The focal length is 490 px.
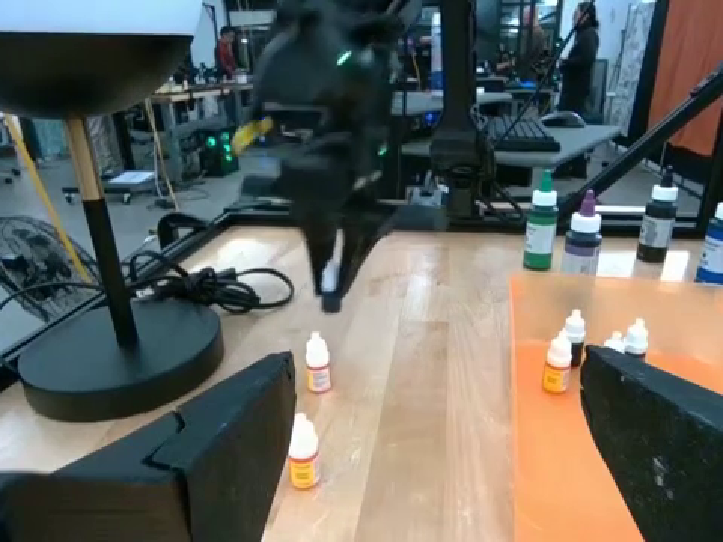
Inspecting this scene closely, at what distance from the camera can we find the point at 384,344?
44.8 centimetres

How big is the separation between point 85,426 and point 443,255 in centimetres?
44.4

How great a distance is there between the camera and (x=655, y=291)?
1.310 feet

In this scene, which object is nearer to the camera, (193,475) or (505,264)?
(193,475)

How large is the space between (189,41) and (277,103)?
6.9 centimetres

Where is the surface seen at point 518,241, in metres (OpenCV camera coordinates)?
(0.227, -0.042, 0.690)

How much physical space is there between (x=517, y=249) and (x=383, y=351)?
0.319 m

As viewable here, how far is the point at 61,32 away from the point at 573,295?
15.98 inches

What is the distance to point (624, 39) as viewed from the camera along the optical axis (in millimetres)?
3811

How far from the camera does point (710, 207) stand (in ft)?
2.195

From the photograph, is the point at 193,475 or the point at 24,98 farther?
the point at 24,98

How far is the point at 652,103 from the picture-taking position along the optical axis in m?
3.726

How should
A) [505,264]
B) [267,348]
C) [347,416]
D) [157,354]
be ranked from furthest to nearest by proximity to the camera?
[505,264] → [267,348] → [157,354] → [347,416]

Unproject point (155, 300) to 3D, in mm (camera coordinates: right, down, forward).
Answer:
(-200, 29, 488)

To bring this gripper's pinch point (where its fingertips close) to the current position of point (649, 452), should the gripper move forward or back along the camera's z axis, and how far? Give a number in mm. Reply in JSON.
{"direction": "back", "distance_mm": 31}

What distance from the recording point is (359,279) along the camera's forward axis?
1.925ft

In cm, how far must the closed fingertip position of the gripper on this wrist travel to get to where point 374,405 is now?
27.0

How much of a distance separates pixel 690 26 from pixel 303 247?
12.999 feet

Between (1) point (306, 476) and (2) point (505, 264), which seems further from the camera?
(2) point (505, 264)

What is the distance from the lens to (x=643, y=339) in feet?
1.212

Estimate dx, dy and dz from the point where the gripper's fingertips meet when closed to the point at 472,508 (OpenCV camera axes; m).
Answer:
(0.048, 0.117, 0.167)

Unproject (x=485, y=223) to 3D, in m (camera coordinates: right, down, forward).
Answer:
(0.190, -0.072, 0.734)

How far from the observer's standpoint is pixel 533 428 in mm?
334

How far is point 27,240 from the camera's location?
1800mm

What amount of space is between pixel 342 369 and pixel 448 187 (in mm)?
417

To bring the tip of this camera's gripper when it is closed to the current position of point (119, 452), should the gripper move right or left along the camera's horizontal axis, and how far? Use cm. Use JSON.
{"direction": "left", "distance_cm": 4.8}

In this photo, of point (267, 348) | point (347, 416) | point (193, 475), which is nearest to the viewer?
point (193, 475)
